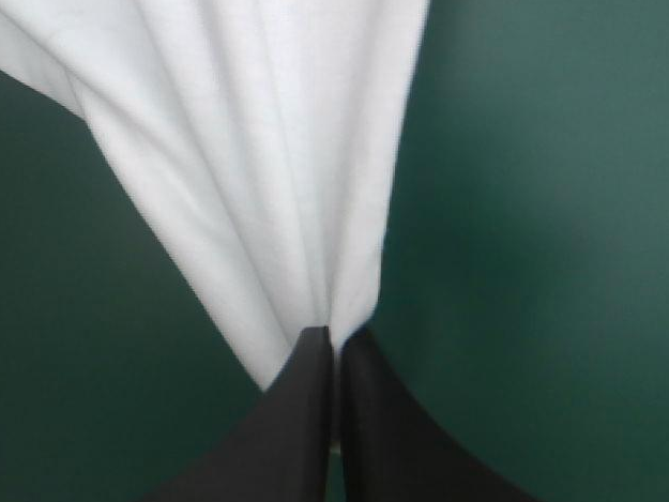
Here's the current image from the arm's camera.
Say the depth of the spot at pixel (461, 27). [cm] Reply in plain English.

In camera coordinates, the spot at pixel (461, 27) has a depth of 16.8cm.

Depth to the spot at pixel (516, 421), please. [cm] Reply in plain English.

From where the picture was taken, the spot at pixel (516, 421) is about 19.2cm away.

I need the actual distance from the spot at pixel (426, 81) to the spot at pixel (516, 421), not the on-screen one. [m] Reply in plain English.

The direct distance between the spot at pixel (426, 81) and the spot at pixel (516, 421) works out to 0.122m.

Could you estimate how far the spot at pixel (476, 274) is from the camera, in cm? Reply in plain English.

From the lens, the spot at pixel (476, 274) is about 18.4cm away.

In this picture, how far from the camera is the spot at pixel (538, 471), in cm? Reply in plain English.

From where the picture was taken, the spot at pixel (538, 471) is about 19.3cm away.

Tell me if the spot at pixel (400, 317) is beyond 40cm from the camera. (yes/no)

No

